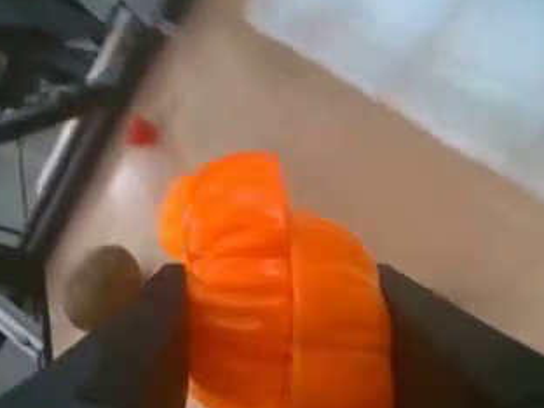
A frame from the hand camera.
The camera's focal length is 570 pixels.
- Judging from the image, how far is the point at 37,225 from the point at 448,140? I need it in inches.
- 19.8in
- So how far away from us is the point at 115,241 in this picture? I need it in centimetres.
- 46.6cm
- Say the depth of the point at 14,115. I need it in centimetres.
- 51.7cm
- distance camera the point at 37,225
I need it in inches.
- 23.8in
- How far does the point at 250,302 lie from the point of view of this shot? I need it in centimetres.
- 9.1cm
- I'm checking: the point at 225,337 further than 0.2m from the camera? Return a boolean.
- false
